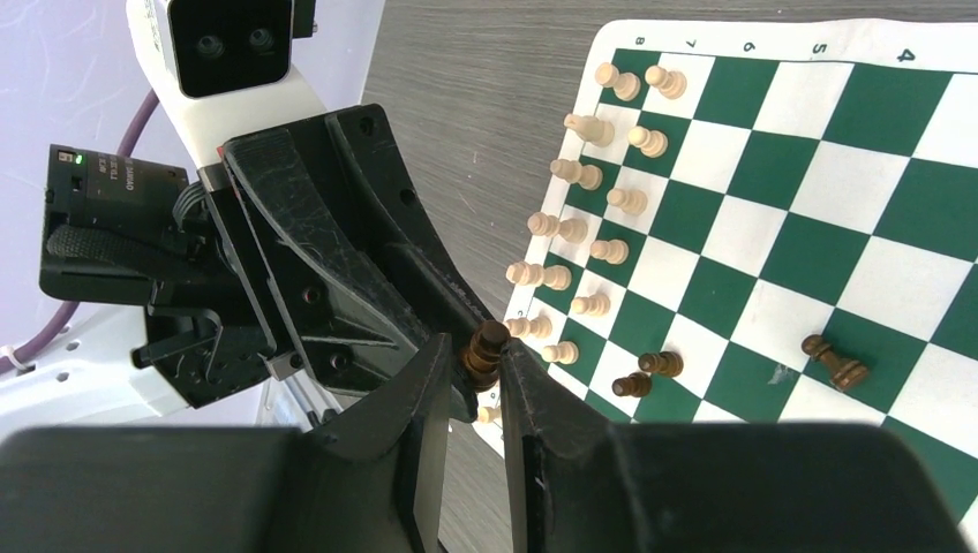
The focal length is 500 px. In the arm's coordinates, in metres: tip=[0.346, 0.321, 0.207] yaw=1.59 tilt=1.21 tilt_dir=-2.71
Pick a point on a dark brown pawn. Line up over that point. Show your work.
Dark brown pawn: at (633, 386)
Spot straight below the gripper: (727, 350)
Offset right in the picture ≈ -0.051 m
Offset up in the picture ≈ -0.020 m
Picture right, in the arm's axes = (cos(yaw), sin(yaw)) = (cos(1.59), sin(1.59)) = (-0.019, 1.000)
Picture up, in the arm's axes = (-sin(yaw), cos(yaw)) = (-1.000, -0.019)
Move = offset right * picture right + offset up * picture up = -0.051 * (-0.019, 1.000) + (-0.020) * (-1.000, -0.019) = (0.021, -0.051) m
Target = tip + move = (0.346, 0.321) + (0.021, -0.051) = (0.367, 0.270) m
Length of the move = sqrt(0.021^2 + (-0.051)^2) = 0.055 m
Lined up to begin with (within 0.02 m)? 0.055 >= 0.02, so no
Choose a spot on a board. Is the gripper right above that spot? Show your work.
Board: at (803, 235)
Spot straight below the gripper: (727, 350)
Offset right in the picture ≈ 0.044 m
Offset up in the picture ≈ 0.058 m
Picture right, in the arm's axes = (cos(yaw), sin(yaw)) = (cos(1.59), sin(1.59)) = (-0.019, 1.000)
Picture up, in the arm's axes = (-sin(yaw), cos(yaw)) = (-1.000, -0.019)
Move = offset right * picture right + offset up * picture up = 0.044 * (-0.019, 1.000) + 0.058 * (-1.000, -0.019) = (-0.059, 0.043) m
Target = tip + move = (0.346, 0.321) + (-0.059, 0.043) = (0.287, 0.364) m
Length of the move = sqrt((-0.059)^2 + 0.043^2) = 0.073 m
Lined up (within 0.02 m)? 0.073 >= 0.02, so no
